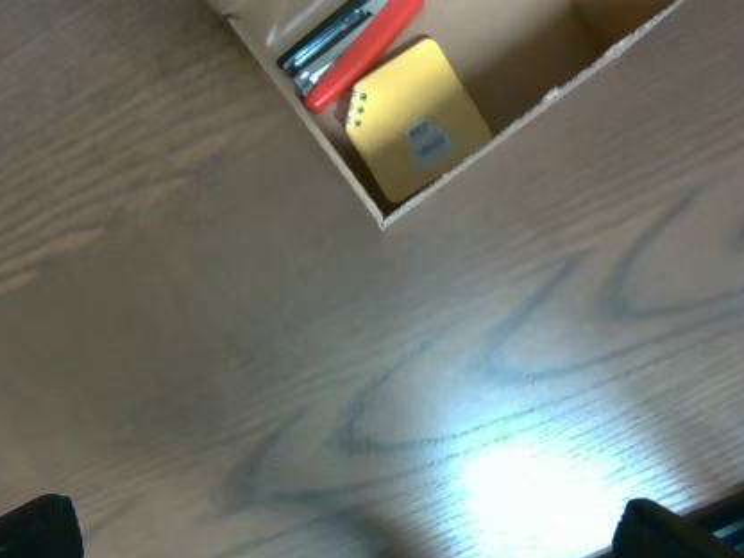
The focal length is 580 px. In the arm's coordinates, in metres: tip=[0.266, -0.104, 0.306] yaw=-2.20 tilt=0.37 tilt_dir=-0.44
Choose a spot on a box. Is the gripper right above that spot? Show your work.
Box: pixel (524, 45)
Spot straight below the gripper: (372, 329)
Offset right in the image ≈ 0.098 m
Offset up in the image ≈ 0.190 m
Image right, in the arm's axes = (cos(yaw), sin(yaw)) = (cos(-2.20), sin(-2.20)) = (-0.589, -0.808)
Image up, in the arm's axes = (-sin(yaw), cos(yaw)) = (0.808, -0.589)
Move = offset right × image right + offset up × image up = 0.098 × (-0.589, -0.808) + 0.190 × (0.808, -0.589) = (0.096, -0.191) m
Target = tip + move = (0.266, -0.104) + (0.096, -0.191) = (0.362, -0.295) m
Distance to move = √(0.096² + (-0.191)²) = 0.214 m
Lined up (within 0.02 m)? 0.214 ≥ 0.02, so no
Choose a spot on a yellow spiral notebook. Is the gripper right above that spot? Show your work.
Yellow spiral notebook: pixel (414, 126)
Spot straight below the gripper: (372, 329)
Offset right in the image ≈ 0.026 m
Offset up in the image ≈ 0.136 m
Image right, in the arm's axes = (cos(yaw), sin(yaw)) = (cos(-2.20), sin(-2.20)) = (-0.589, -0.808)
Image up, in the arm's axes = (-sin(yaw), cos(yaw)) = (0.808, -0.589)
Move = offset right × image right + offset up × image up = 0.026 × (-0.589, -0.808) + 0.136 × (0.808, -0.589) = (0.095, -0.101) m
Target = tip + move = (0.266, -0.104) + (0.095, -0.101) = (0.361, -0.205) m
Distance to move = √(0.095² + (-0.101)²) = 0.139 m
Lined up (within 0.02 m)? 0.139 ≥ 0.02, so no
